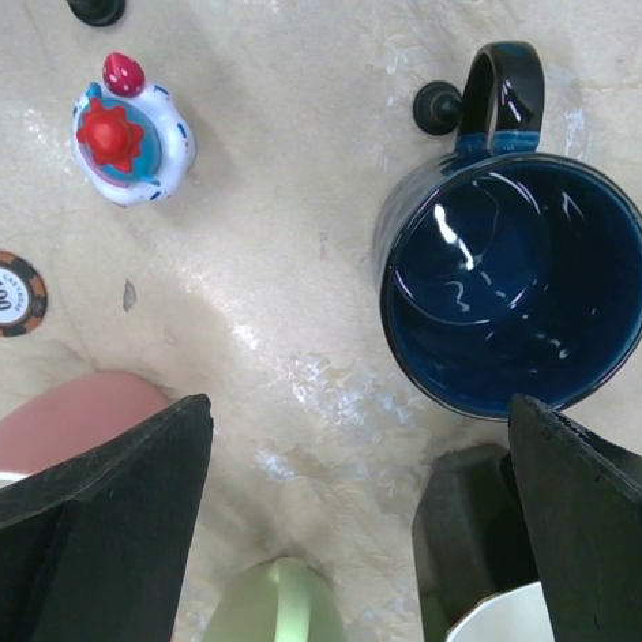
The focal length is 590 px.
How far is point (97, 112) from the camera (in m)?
0.17
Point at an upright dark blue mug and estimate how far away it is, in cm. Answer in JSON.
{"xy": [518, 292], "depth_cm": 27.0}
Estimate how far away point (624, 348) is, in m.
0.20
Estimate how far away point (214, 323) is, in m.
0.27
